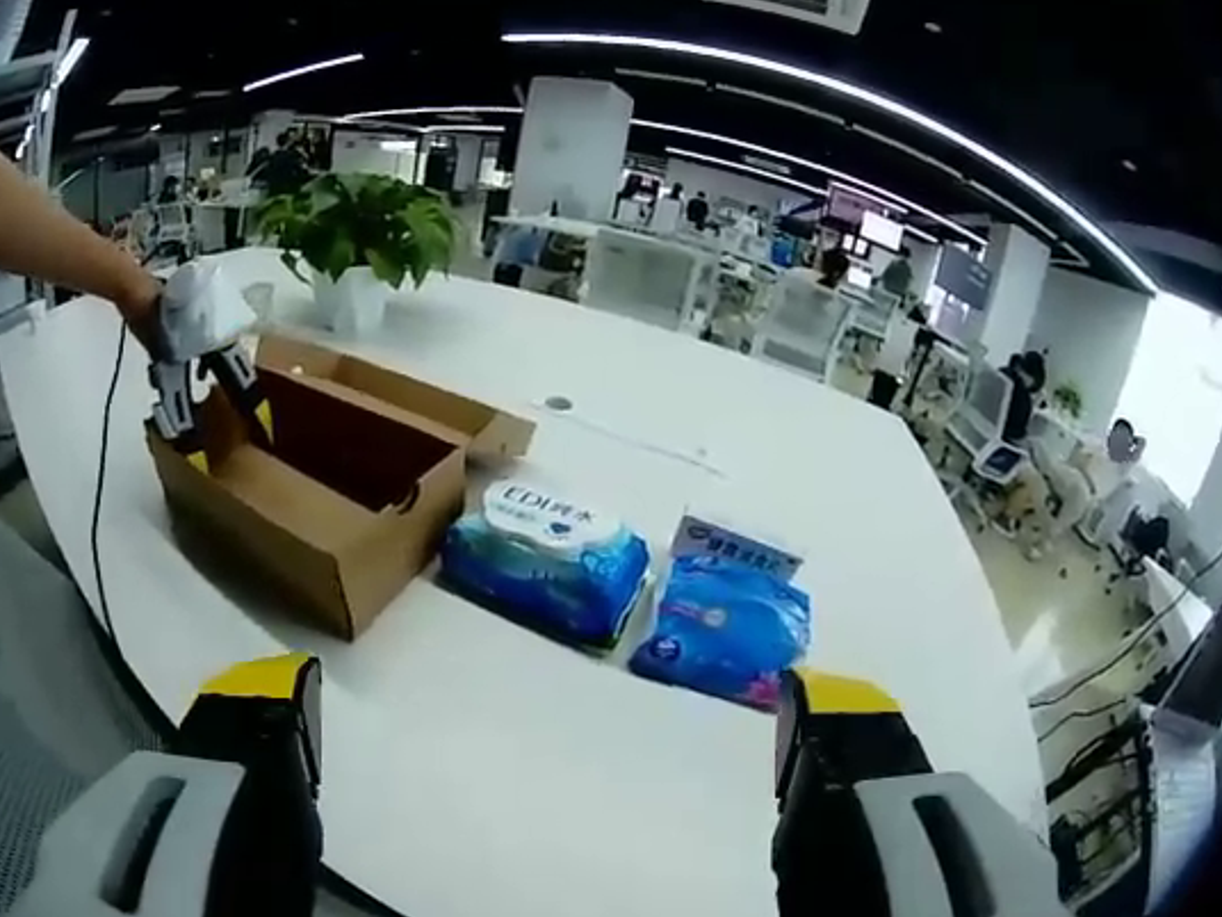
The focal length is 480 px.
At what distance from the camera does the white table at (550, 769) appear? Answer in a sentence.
The distance from the camera to the white table at (550, 769) is 24.9 cm.
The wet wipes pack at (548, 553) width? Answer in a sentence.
The wet wipes pack at (548, 553) measures 10.2 cm across.
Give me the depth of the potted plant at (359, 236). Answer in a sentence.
The camera sees the potted plant at (359, 236) at a depth of 70.7 cm.
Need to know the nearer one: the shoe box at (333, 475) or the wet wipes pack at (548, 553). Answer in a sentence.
Of the shoe box at (333, 475) and the wet wipes pack at (548, 553), nearest the camera position is the wet wipes pack.
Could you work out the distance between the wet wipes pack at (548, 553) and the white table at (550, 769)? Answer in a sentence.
The distance from the wet wipes pack at (548, 553) to the white table at (550, 769) is 14.9 cm.
